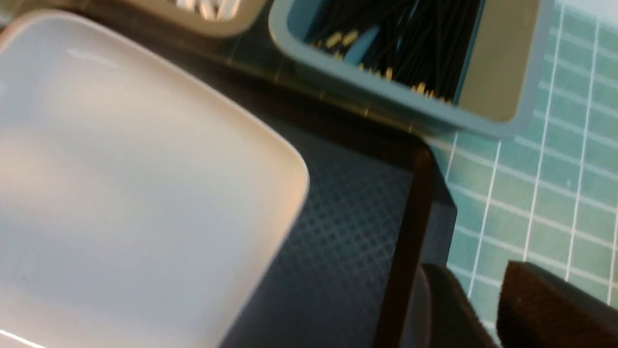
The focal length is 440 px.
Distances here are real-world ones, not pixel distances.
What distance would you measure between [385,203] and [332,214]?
2.07 inches

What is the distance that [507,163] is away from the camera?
0.456 metres

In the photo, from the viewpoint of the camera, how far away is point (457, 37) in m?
0.462

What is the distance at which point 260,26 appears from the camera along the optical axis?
43.5cm

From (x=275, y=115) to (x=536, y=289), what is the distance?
336 mm

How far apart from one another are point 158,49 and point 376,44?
0.210 metres

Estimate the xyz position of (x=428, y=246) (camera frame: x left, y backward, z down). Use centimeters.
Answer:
(-9.6, -38.3, 5.6)

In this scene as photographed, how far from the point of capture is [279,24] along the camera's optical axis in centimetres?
34.0

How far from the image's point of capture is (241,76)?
40.7cm

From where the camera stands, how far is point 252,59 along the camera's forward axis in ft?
1.395

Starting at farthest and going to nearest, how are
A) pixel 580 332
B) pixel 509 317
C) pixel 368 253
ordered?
pixel 368 253
pixel 509 317
pixel 580 332

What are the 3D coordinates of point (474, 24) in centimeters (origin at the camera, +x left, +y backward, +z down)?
(-17.1, -48.0, -17.1)

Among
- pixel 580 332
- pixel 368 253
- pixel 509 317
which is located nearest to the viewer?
pixel 580 332

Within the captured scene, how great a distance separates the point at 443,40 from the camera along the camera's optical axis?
17.95 inches

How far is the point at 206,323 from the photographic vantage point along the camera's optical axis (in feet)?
1.145

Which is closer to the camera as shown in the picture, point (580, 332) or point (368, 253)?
point (580, 332)

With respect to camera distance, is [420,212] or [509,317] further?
[420,212]

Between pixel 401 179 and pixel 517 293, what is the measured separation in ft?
1.075

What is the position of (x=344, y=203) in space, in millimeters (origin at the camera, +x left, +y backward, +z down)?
(-24, -401, 20)

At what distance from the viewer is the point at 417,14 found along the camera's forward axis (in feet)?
1.508

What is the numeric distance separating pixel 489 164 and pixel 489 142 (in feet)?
0.079

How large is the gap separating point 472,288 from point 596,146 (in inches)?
8.96

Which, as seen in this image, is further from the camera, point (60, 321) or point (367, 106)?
point (367, 106)
